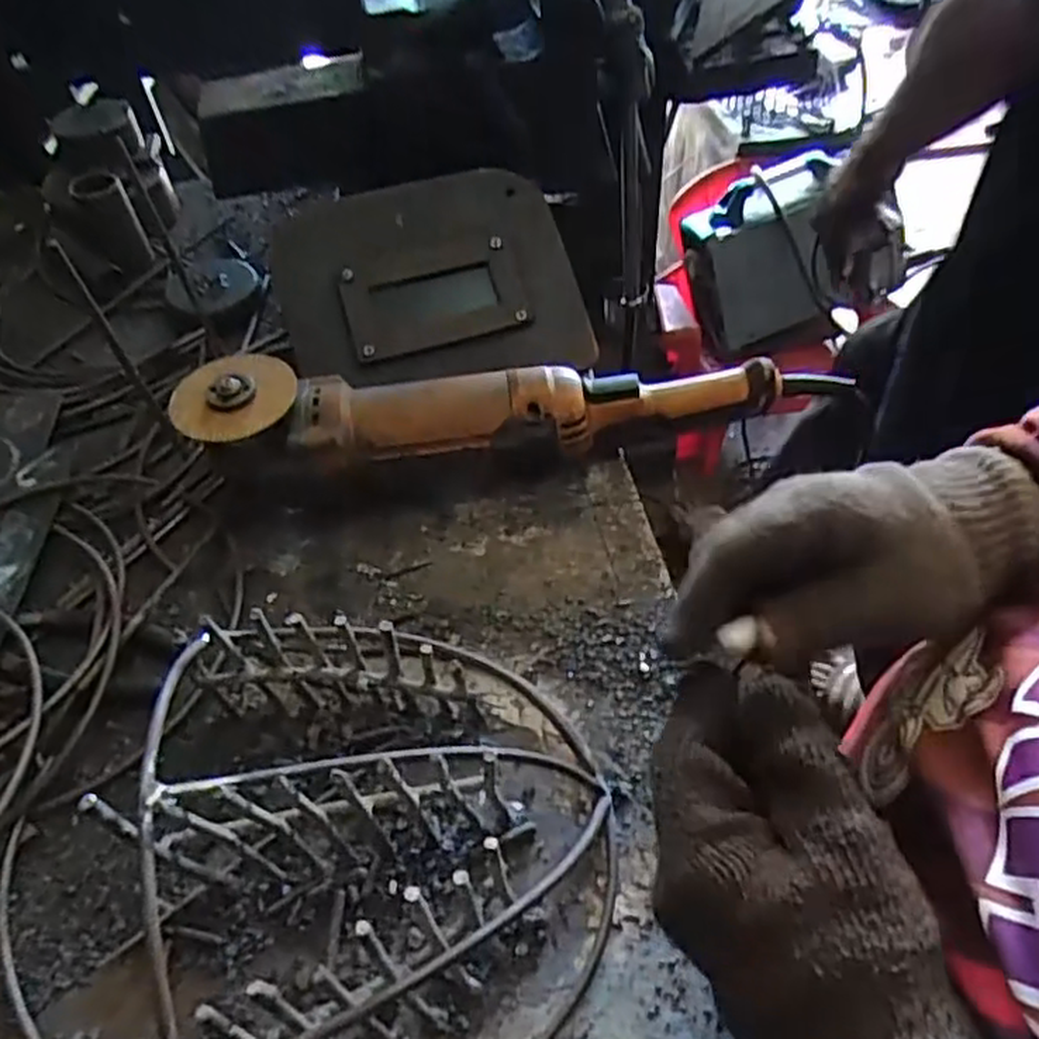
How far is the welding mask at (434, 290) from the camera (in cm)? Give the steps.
Endpoints: (273, 276), (576, 278)
Real span ~ 24.0 cm
Span in the image = sqrt((576 - 273)**2 + (278 - 276)**2) = 303 px
Focal length ~ 800 px
Depth = focal length * real span / span in the image = 800 * 24.0 / 303 = 63.4 cm
